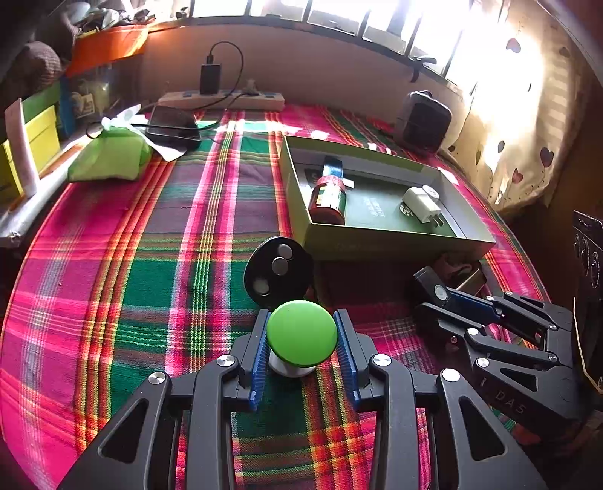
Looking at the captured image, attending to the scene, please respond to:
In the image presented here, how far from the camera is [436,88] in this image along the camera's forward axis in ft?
1.491

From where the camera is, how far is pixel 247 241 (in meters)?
0.172

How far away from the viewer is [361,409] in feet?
0.213

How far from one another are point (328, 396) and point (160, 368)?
0.096m

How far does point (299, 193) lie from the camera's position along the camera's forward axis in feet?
0.542

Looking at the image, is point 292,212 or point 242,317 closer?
point 242,317

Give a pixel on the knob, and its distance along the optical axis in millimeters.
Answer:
(302, 334), 101 millimeters

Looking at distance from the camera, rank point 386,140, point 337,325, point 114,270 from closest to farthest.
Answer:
point 337,325 → point 114,270 → point 386,140

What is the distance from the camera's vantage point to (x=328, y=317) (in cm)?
10.8

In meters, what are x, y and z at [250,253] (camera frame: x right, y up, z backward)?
(-0.036, 0.002, -0.166)

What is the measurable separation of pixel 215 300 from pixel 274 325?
0.178 ft

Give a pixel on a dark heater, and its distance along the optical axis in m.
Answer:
(424, 121), 0.370 m

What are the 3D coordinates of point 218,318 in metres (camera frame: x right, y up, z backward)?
(-0.050, -0.037, -0.130)

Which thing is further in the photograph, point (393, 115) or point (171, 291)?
point (393, 115)

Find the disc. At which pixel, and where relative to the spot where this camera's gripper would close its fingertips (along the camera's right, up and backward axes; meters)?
(278, 271), offset (-0.013, 0.026, -0.003)

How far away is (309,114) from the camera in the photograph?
0.420 m

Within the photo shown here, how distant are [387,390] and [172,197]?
8.44 inches

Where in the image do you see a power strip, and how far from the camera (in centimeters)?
(222, 101), 35.3 centimeters

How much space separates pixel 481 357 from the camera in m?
0.090

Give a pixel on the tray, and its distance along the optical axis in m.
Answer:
(377, 241), 0.165 m

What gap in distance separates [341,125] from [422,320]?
16.50 inches

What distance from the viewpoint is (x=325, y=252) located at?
165 millimetres
